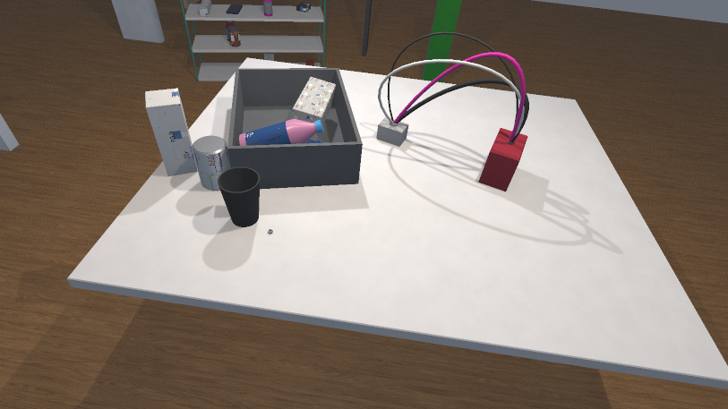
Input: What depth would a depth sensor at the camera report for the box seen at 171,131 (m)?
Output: approximately 0.880 m
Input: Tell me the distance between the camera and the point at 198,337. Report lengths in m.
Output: approximately 1.309 m
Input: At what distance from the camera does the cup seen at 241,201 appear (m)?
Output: approximately 0.792 m
